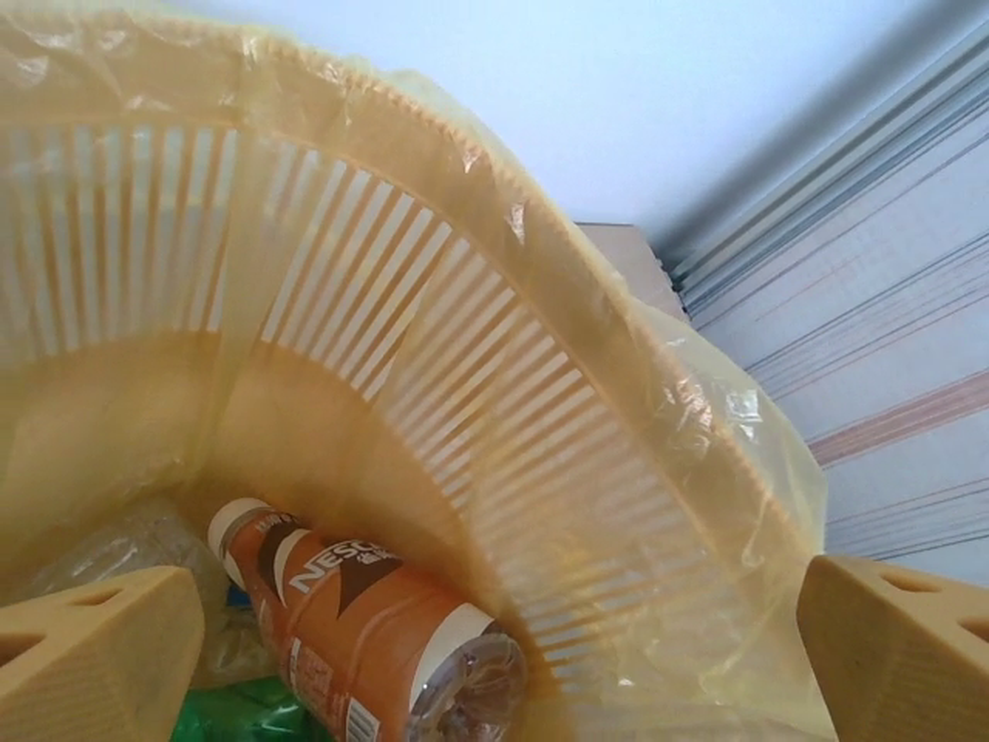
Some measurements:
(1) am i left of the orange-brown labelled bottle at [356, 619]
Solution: No.
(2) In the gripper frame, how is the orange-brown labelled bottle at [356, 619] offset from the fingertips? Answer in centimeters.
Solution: It's 4.4 cm to the left, 8.6 cm down and 6.9 cm forward.
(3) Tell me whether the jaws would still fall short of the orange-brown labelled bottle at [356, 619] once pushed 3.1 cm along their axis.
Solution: Yes.
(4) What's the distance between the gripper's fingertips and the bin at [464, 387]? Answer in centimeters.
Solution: About 9.1 cm from the bin at [464, 387].
